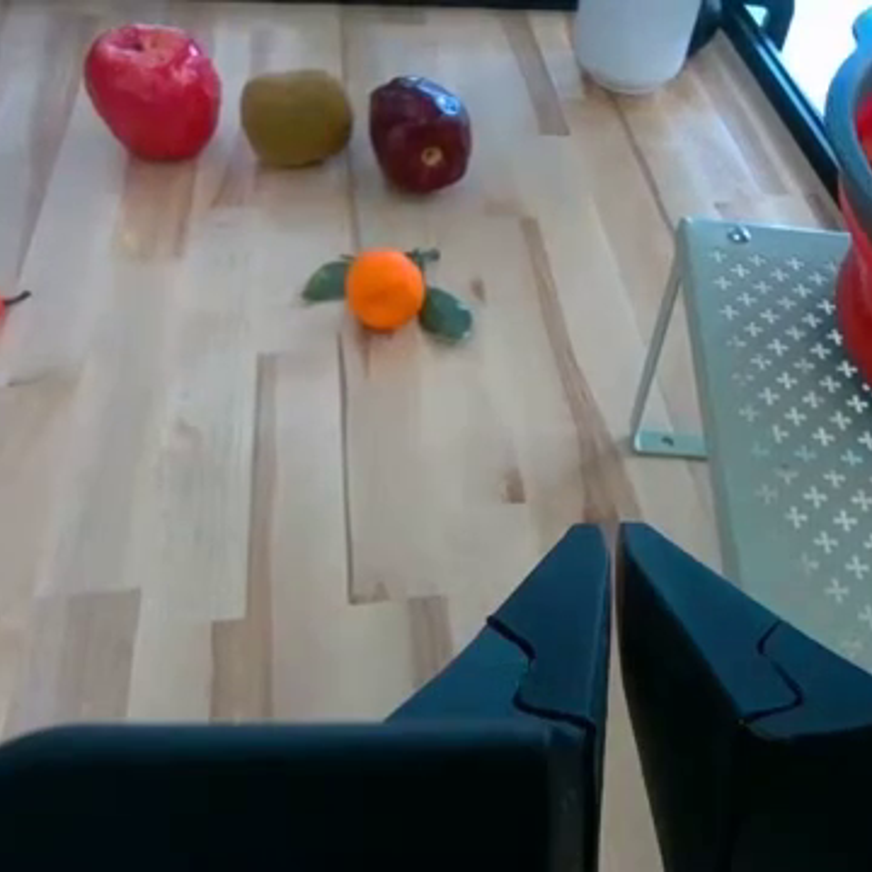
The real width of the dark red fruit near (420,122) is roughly 6.2 cm.
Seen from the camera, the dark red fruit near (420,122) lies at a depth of 48.5 cm.
